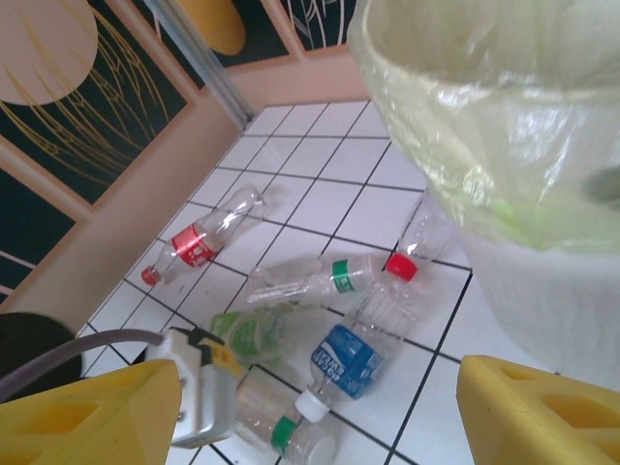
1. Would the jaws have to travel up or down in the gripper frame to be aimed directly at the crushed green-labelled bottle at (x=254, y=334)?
down
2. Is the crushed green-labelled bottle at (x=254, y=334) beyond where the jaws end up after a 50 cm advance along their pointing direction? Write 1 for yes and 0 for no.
0
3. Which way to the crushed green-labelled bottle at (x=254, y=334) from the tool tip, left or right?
left
